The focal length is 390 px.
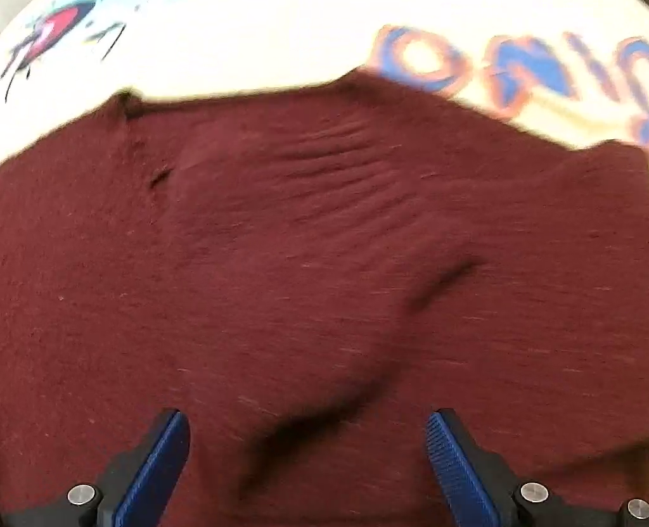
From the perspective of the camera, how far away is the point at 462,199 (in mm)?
188

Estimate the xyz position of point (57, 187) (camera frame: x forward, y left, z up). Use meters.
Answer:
(0.232, 0.190, 0.061)

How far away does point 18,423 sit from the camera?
164 mm

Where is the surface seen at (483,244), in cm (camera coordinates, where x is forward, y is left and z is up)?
(17.6, -7.5, 1.0)

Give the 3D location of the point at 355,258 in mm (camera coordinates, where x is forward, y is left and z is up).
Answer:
(182, -14, 3)

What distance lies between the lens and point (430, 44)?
0.274m

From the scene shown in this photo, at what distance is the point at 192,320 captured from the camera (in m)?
0.179

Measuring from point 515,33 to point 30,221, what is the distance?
1.412ft

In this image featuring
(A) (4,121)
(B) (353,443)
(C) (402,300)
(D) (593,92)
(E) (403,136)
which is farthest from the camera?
(A) (4,121)

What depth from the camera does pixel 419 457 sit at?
5.71 inches

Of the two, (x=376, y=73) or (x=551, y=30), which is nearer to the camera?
(x=376, y=73)

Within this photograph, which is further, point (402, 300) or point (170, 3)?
point (170, 3)

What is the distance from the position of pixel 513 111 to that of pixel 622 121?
0.325 feet

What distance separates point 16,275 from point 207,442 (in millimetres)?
182

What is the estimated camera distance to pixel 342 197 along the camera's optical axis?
0.198 m

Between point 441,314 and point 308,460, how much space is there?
0.279 ft

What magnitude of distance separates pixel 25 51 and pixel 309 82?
1.853 ft

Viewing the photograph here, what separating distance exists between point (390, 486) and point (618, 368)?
0.121m

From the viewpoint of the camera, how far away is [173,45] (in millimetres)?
319

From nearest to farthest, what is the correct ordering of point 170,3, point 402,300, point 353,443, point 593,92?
point 353,443, point 402,300, point 593,92, point 170,3

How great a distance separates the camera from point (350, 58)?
0.884 ft

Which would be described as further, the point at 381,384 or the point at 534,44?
the point at 534,44

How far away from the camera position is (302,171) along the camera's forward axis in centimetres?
20.7
